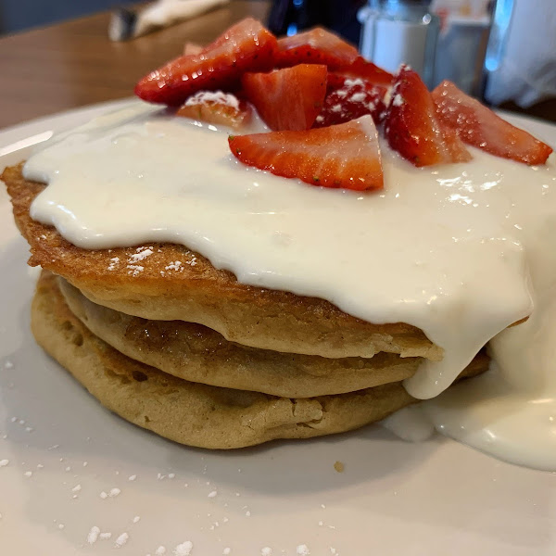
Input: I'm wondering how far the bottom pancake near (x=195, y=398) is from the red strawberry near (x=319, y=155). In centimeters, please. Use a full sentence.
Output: A string stretched from the red strawberry near (x=319, y=155) to the bottom pancake near (x=195, y=398) would measure 7.0 cm.
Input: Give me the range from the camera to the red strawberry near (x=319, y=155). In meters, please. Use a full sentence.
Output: The red strawberry near (x=319, y=155) appears at a camera distance of 0.228 m.
